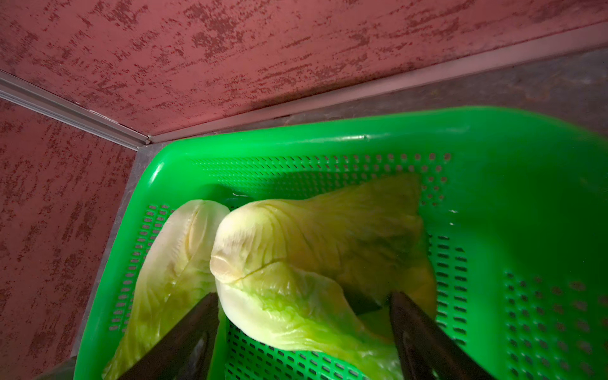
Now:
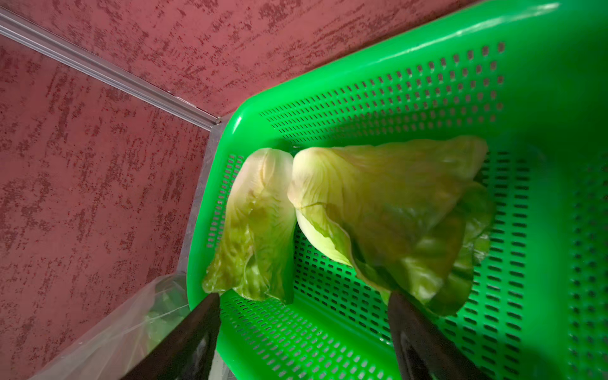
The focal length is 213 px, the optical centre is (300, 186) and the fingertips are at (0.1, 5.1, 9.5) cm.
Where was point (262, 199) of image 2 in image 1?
[186, 278]
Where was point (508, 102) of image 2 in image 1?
[450, 195]
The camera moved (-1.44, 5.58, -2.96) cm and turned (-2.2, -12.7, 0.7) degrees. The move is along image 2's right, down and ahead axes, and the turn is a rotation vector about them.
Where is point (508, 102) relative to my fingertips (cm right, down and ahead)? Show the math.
Same point in image 1: (450, 195)
Lens distortion: small
With the camera's turn undone = (450, 195) rotated by (2.2, 12.7, -0.7) degrees = (535, 185)
Shift in y = 185 - 102 = 83 px
Pixels from centre = 185 - 186 = -1 px
Depth = (focal length × move down - pixels from centre × move ahead) / shift = (213 × 5.58 - (-1) × (-2.96)) / 83 = (1188.54 - 2.96) / 83 = 1185.58 / 83 = 14.3 cm
Right of the camera ≈ 14.0 cm
Down from the camera ≈ -5.2 cm
Offset = (right, down, depth) - fingertips = (14.0, -5.2, 14.3) - (0.1, 5.1, 9.5) = (13.9, -10.3, 4.8) cm
Would closing now pinch that exact spot? no
